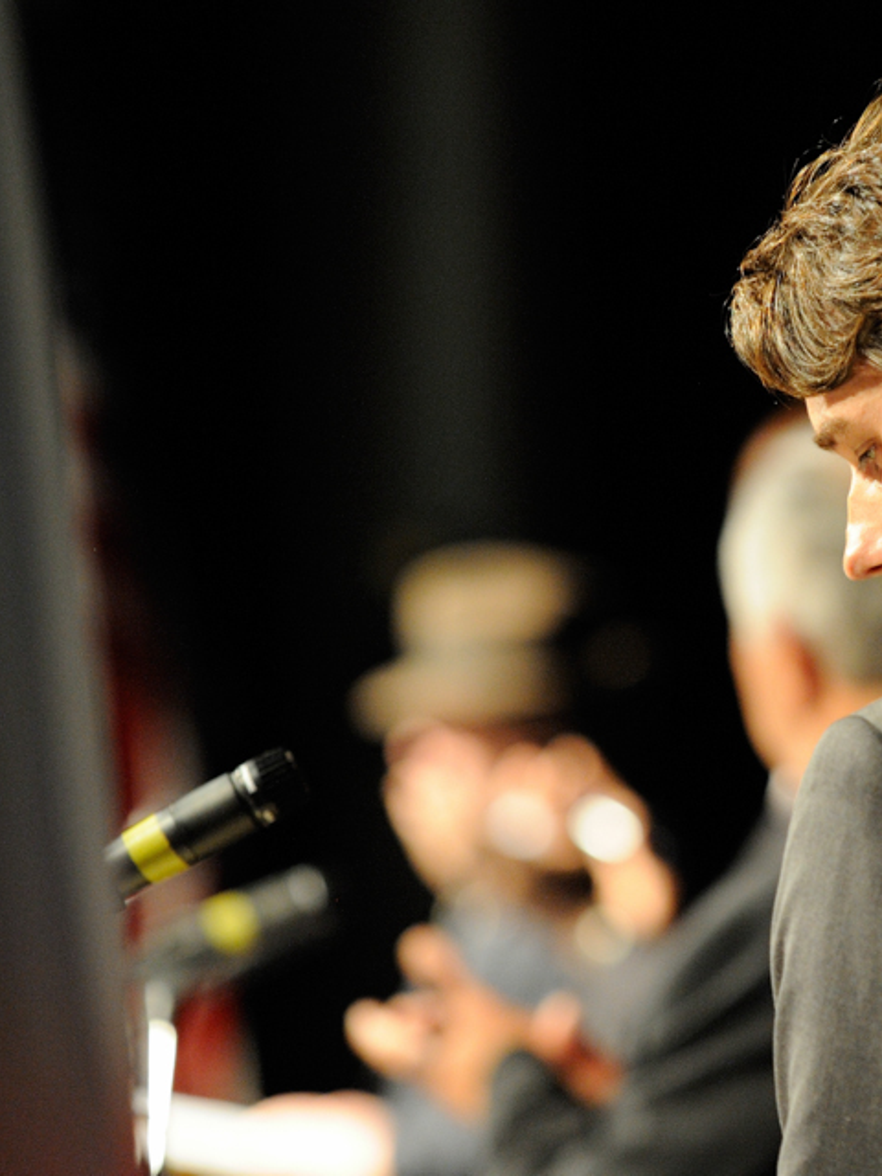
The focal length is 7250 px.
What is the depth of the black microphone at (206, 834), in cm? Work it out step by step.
Opposite edges: (110, 871), (301, 771)
Physical span across the line of sight ~ 9.7 cm
Apparent span = sqrt((301 - 110)**2 + (871 - 771)**2) = 216 px
Depth = focal length * physical span / apparent span = 7250 * 9.7 / 216 = 325.6 cm
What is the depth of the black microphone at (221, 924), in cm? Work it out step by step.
Opposite edges: (135, 976), (327, 883)
Physical span across the line of sight ~ 10.8 cm
Apparent span = sqrt((327 - 135)**2 + (976 - 883)**2) = 213 px
Depth = focal length * physical span / apparent span = 7250 * 10.8 / 213 = 367.6 cm
